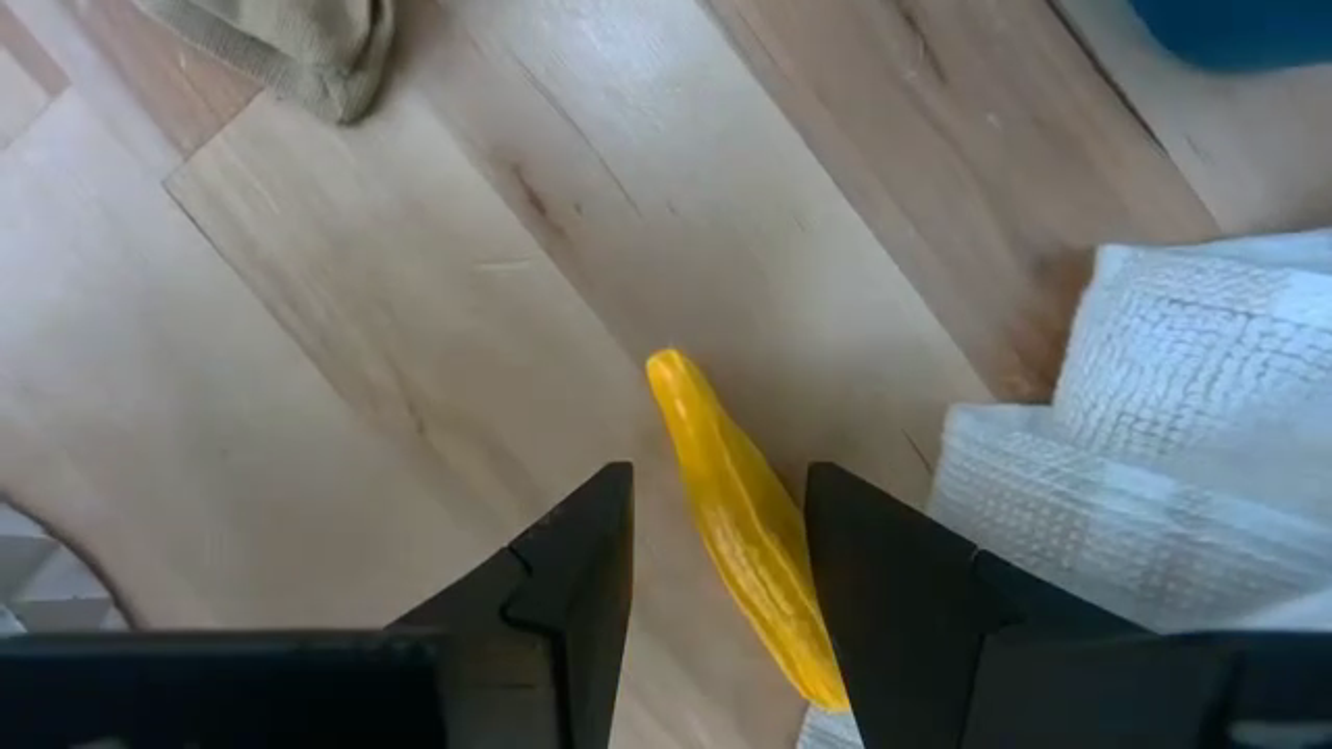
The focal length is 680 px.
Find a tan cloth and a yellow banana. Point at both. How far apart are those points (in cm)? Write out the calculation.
Tan cloth: at (306, 44), depth ≈ 11.0 cm
Yellow banana: at (746, 517), depth ≈ 10.9 cm
Gap in the image plane ≈ 10.6 cm
Depth gap = 11.0 - 10.9 = 0.1 cm
Total distance = √(gap in the image plane² + depth gap²) = √(10.6² + 0.1²) = 10.6 cm
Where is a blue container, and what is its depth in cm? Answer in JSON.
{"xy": [1233, 34], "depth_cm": 9.2}
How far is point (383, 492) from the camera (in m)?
0.121
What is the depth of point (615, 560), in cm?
8.4
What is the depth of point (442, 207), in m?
0.114
